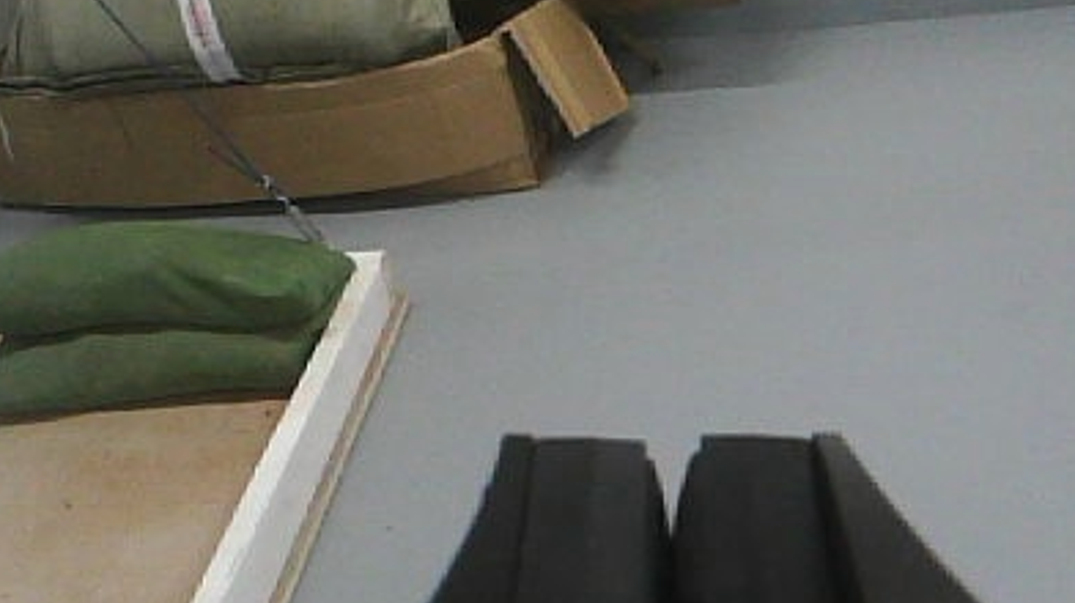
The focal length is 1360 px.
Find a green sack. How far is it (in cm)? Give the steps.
Position in the image: (143, 272)
Edge pixels: (143, 220), (146, 324)
Size in the image = sqrt((146 - 143)^2 + (324 - 220)^2) = 104 px
Physical size: about 13.4 cm
Depth = focal length * physical size / size in the image = 1360 * 13.4 / 104 = 175.2 cm
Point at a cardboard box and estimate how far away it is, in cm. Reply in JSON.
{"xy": [442, 124], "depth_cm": 200.8}
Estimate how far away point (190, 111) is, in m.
2.015
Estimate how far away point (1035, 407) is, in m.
1.515
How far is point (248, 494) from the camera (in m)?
1.385
